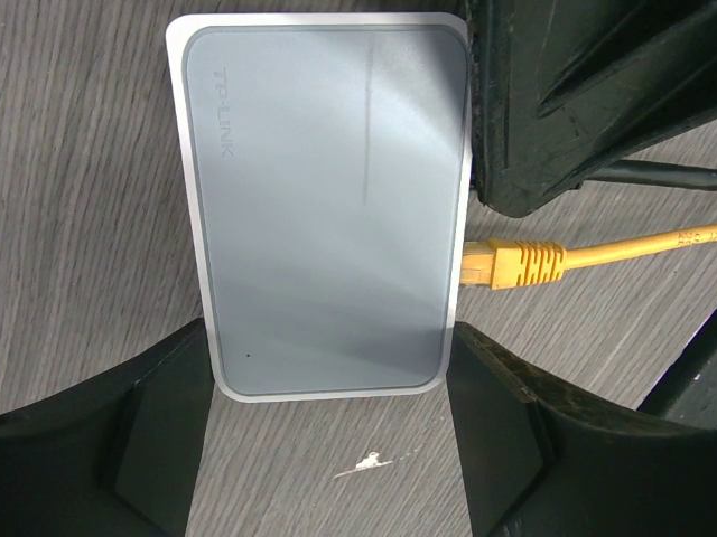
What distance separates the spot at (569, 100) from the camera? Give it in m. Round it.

0.10m.

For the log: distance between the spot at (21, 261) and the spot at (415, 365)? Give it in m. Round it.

0.12m.

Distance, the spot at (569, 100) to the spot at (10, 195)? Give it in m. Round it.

0.14m.

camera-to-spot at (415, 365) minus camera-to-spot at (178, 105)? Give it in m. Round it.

0.04m.

